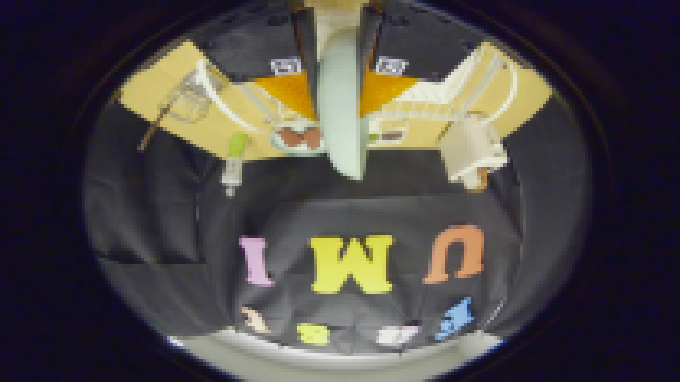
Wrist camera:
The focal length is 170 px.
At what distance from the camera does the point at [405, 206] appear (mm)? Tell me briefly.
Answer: Around 645 mm.
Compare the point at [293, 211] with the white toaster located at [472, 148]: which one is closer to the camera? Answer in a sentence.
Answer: The white toaster located at [472, 148] is in front.
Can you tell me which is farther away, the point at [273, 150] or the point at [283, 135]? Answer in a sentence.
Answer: That's the point at [273, 150].
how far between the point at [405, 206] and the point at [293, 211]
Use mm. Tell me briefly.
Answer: approx 476 mm
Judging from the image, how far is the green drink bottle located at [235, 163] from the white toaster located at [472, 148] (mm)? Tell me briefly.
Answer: Estimated: 644 mm.
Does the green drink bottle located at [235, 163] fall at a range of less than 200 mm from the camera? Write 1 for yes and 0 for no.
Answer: 0
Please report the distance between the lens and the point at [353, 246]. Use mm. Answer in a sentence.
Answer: The depth is 668 mm.
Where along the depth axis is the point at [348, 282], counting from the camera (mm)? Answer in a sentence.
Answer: The depth is 638 mm.
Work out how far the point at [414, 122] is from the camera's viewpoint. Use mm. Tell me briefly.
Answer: Close to 421 mm.
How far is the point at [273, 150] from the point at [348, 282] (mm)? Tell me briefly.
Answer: 709 mm
